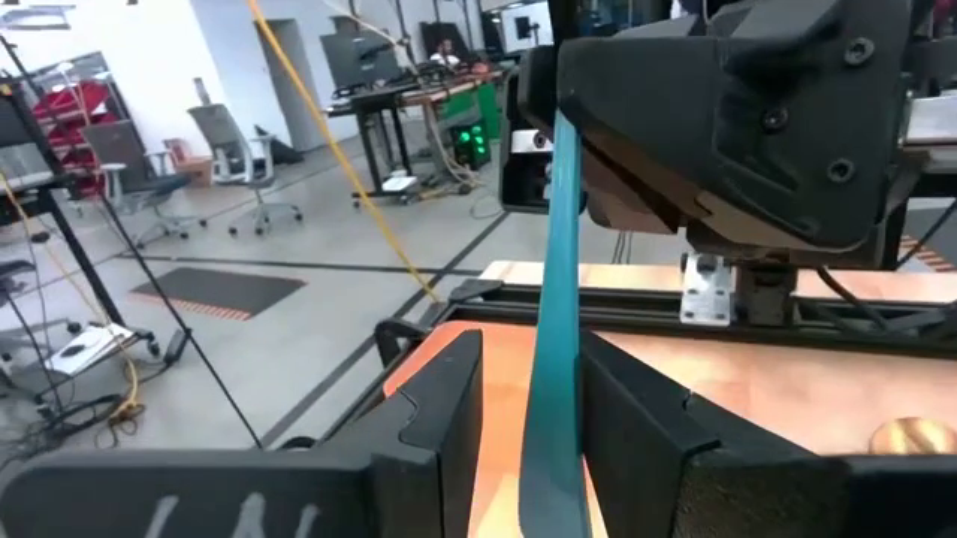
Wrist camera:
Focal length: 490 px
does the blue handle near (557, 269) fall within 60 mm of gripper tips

Yep

